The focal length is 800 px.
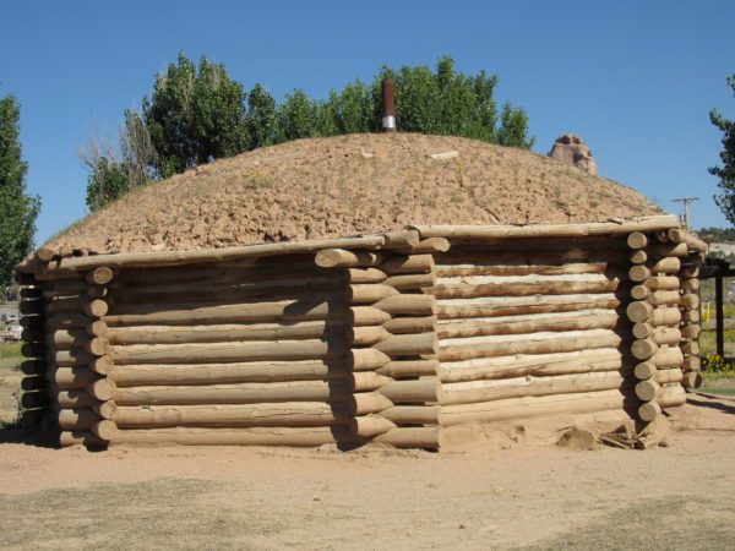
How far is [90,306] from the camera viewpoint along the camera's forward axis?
10047 mm

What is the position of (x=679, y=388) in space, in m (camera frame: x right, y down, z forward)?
(4.61, 1.68, 11.77)

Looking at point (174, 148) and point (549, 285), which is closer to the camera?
point (549, 285)

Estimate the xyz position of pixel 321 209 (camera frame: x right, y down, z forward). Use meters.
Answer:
(-0.61, -0.88, 10.64)

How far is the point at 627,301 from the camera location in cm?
1089

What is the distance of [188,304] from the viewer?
33.2ft

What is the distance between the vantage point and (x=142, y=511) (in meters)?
7.62

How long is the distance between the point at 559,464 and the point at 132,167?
942 inches

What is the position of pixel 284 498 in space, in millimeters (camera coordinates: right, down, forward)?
(-823, 2226, 7926)

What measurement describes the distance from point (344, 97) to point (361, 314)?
25.4 meters

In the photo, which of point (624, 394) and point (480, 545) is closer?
point (480, 545)

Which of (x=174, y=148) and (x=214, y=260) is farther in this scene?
(x=174, y=148)

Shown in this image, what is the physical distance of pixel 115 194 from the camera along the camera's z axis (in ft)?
93.1

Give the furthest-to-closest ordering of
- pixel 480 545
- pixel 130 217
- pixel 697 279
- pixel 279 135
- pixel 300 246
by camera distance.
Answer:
pixel 279 135, pixel 697 279, pixel 130 217, pixel 300 246, pixel 480 545

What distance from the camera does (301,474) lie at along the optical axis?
8.92 metres

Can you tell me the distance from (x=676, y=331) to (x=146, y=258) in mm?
7719

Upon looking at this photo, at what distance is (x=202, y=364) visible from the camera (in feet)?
32.7

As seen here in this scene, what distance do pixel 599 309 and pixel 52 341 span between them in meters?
7.77

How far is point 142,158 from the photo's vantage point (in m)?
29.6

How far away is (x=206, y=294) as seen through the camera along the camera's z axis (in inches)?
394

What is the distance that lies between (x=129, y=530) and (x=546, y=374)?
560cm

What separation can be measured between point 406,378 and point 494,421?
1.42 meters

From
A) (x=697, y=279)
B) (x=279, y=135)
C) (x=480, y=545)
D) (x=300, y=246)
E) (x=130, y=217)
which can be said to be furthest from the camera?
(x=279, y=135)
